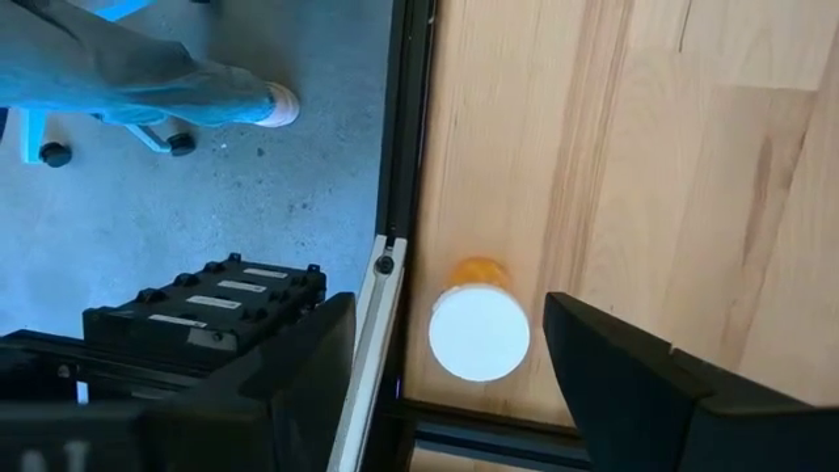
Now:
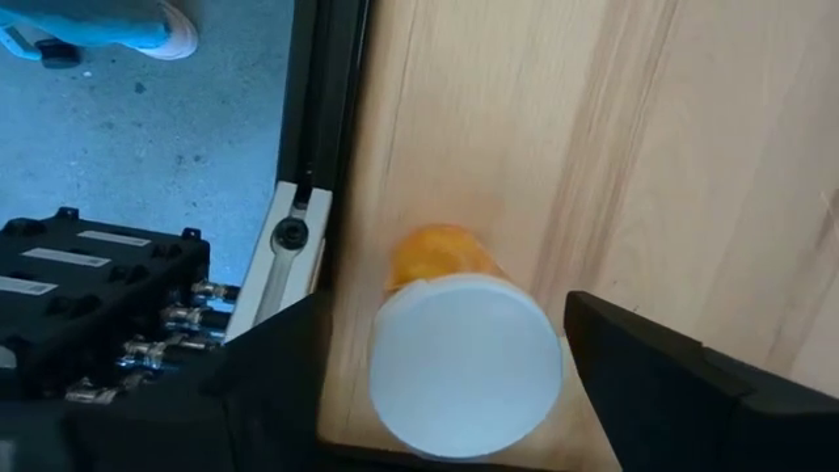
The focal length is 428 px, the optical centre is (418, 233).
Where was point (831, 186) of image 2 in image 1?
[744, 218]
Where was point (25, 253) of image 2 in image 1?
[219, 284]
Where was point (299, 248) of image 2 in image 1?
[389, 273]
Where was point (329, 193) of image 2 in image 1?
[405, 240]
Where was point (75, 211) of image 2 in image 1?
[238, 255]
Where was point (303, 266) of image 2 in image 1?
[391, 284]
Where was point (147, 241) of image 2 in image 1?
[285, 274]
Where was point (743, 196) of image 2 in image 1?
[678, 227]
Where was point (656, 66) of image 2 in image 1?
[601, 150]
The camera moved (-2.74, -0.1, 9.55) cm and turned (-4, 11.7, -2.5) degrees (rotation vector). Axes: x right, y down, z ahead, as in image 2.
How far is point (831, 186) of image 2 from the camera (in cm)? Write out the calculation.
Same point in image 1: (744, 218)
Lens distortion: small
Without the rotation = (744, 218) rotated by (4, -11.7, 2.5) degrees = (625, 202)
Shift in x = 625 - 831 = -206 px
Pixels from centre = 625 - 418 = 207 px
Depth = (focal length * move right - pixels from centre * move ahead) / shift = (428 * (-2.74) - 207 * 9.55) / (-206) = (-1172.72 - 1976.85) / (-206) = -3149.57 / (-206) = 15.3 cm
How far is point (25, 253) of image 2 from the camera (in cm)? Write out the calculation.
Same point in image 1: (219, 284)
Lens distortion: small
Without the rotation = (219, 284) rotated by (4, -11.7, 2.5) degrees = (100, 247)
Shift in x = 100 - 25 = 75 px
Pixels from centre = 100 - 418 = -318 px
Depth = (focal length * move right - pixels from centre * move ahead) / shift = (428 * (-2.74) - (-318) * 9.55) / 75 = (-1172.72 - (-3036.9)) / 75 = 1864.18 / 75 = 24.9 cm
